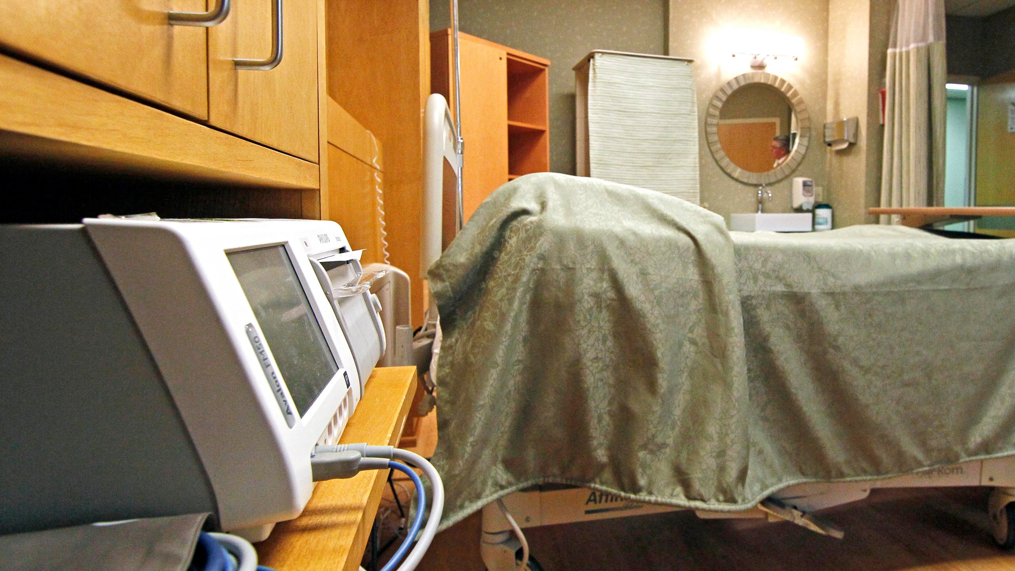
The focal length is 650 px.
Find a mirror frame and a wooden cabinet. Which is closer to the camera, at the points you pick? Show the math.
Mirror frame: at (800, 124), depth ~ 475.2 cm
Wooden cabinet: at (495, 111), depth ~ 370.8 cm
Comparison: 370.8 < 475.2
Closer: wooden cabinet
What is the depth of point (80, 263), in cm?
80.8
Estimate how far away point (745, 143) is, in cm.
472.7
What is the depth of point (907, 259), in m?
1.69
